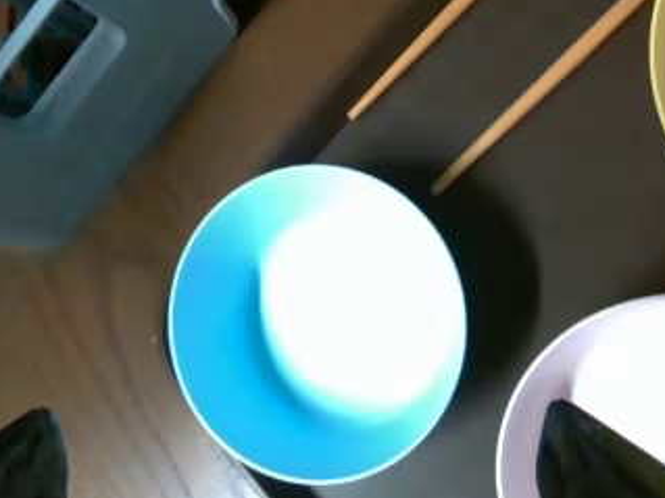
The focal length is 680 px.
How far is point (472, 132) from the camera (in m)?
0.29
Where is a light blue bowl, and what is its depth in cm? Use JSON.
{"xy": [315, 301], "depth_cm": 30.1}
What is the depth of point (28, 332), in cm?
36.8
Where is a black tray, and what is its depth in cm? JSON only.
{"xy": [578, 223], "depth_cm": 26.7}
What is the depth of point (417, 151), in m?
0.29
